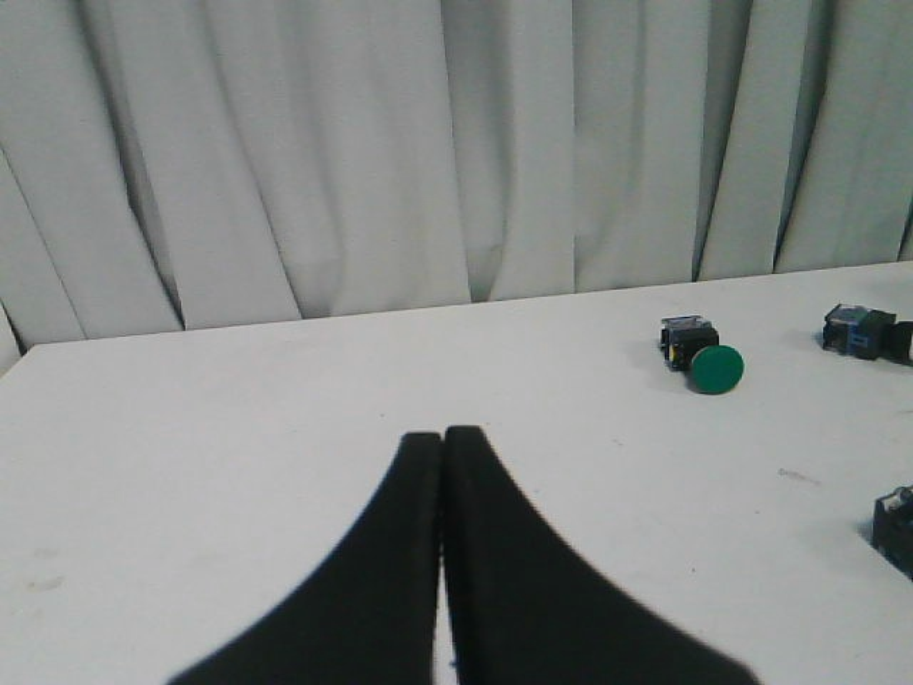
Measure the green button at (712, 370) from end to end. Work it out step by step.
Physical size ≈ 3.6 cm
Endpoints: (691, 370), (743, 370)
Size in the image = 743 - 691 = 52 px
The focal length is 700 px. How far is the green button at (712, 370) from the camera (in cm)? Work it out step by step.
Distance from the camera = focal length × physical size / size in the image = 700 × 3.6 / 52 = 48.5 cm
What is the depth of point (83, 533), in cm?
44.4
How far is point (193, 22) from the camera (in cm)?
55.7
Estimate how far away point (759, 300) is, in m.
0.679
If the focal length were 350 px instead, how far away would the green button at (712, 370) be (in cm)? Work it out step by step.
Distance from the camera = focal length × physical size / size in the image = 350 × 3.6 / 52 = 24.2 cm
